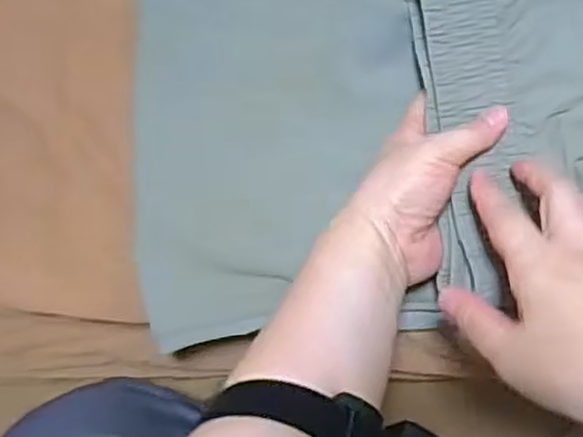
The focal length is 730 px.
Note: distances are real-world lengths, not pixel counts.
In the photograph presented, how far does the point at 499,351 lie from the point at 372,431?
72 mm

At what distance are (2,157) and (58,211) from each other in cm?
4.7

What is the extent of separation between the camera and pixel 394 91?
1.682ft

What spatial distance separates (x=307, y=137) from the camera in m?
0.519

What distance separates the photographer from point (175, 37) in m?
0.482

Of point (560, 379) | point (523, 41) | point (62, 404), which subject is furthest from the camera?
point (62, 404)

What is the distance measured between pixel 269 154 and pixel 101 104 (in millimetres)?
111

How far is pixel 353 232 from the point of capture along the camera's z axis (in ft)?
1.328

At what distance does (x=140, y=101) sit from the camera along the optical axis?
48.6 cm

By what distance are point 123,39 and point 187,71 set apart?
0.053 meters

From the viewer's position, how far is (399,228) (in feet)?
1.357

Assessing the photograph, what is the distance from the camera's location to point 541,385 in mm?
336

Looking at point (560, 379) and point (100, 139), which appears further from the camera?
point (100, 139)

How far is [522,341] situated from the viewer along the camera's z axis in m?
0.346

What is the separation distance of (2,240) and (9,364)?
0.314ft

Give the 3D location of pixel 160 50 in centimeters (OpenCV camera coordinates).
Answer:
(-8.0, -10.8, 48.1)

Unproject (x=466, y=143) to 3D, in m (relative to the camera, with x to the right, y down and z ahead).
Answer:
(0.104, -0.044, 0.423)

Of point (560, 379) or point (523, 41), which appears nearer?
point (560, 379)

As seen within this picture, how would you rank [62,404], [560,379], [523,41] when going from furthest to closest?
1. [62,404]
2. [523,41]
3. [560,379]

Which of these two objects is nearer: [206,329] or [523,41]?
[523,41]

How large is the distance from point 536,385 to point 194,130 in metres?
0.274

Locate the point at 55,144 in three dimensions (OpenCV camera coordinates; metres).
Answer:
(-0.146, -0.048, 0.500)

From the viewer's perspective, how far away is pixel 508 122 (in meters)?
0.439
